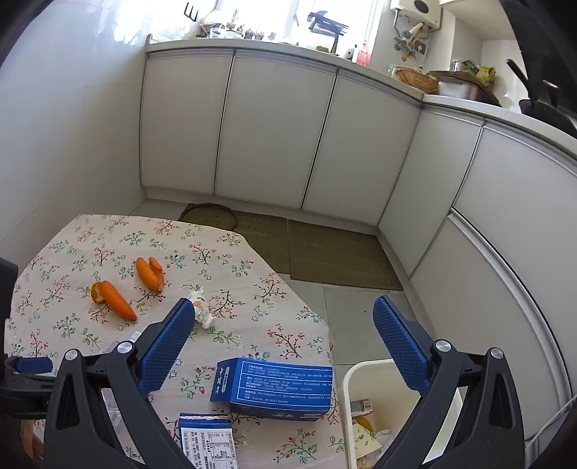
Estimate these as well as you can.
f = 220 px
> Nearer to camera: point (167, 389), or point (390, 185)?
point (167, 389)
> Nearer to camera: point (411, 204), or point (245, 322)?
point (245, 322)
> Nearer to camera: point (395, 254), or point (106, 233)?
point (106, 233)
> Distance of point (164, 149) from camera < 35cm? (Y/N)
N
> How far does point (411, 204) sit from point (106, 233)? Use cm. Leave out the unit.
100.1
